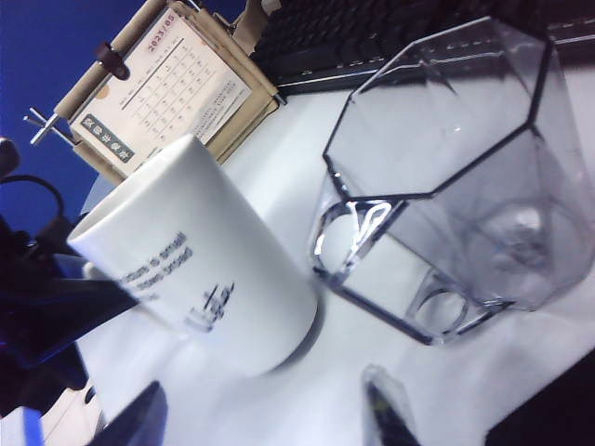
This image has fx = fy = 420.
If you cut the picture in two and binned the half without the cup, which half, left or right, did you bin?
Answer: Right
Would the cup need a longer hook than the beige desk calendar to pull it in to the camera?
Answer: No
Which direction, right or left, do you sweep the beige desk calendar to get it closer to the gripper, as the camera sees it?
Answer: Right
Turn the image upside down: which of the beige desk calendar or the cup would now appear lower?
Answer: The beige desk calendar
